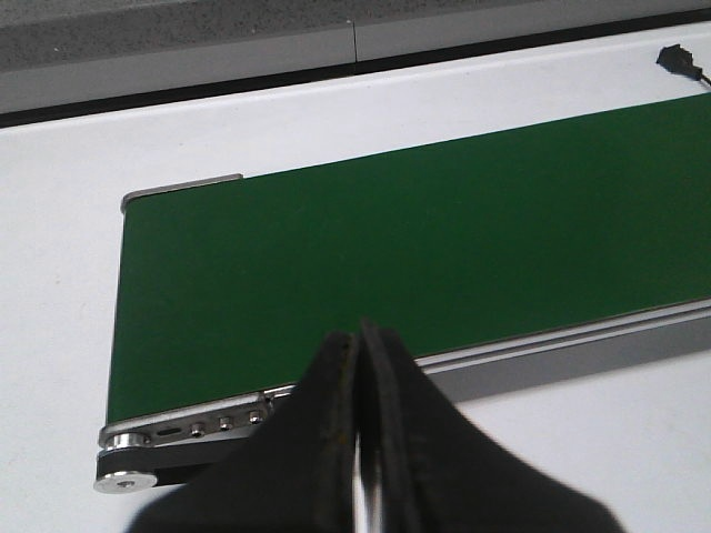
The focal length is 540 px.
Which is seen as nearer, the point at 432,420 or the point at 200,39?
the point at 432,420

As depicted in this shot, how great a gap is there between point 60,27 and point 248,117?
0.17 meters

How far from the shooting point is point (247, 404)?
0.876ft

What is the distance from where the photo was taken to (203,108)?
0.52 metres

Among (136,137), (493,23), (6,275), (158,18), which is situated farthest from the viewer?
(493,23)

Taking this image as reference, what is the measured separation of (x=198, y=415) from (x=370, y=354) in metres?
0.20

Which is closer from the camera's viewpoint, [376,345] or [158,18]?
[376,345]

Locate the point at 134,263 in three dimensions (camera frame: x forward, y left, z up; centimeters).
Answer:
(32.4, 13.1, -1.3)

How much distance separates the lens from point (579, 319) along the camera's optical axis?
0.932 feet

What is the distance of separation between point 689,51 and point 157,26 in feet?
1.62

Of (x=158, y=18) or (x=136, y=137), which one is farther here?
(x=136, y=137)

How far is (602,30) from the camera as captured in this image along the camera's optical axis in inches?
21.81

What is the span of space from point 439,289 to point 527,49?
13.77 inches

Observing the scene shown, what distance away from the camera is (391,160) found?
0.36 metres

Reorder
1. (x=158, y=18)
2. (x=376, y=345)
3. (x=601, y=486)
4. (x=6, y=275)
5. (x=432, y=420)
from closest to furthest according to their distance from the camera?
(x=432, y=420)
(x=376, y=345)
(x=601, y=486)
(x=6, y=275)
(x=158, y=18)

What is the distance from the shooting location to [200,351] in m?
0.29

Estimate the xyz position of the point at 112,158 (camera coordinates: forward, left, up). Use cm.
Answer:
(48.2, 21.4, 7.4)

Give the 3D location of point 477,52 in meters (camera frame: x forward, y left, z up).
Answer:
(0.547, -0.120, 0.189)

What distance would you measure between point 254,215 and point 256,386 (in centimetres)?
11.3

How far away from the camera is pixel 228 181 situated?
360 millimetres

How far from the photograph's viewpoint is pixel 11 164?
19.07 inches

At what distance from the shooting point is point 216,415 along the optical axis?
10.54 inches

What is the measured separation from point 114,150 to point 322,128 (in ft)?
0.61
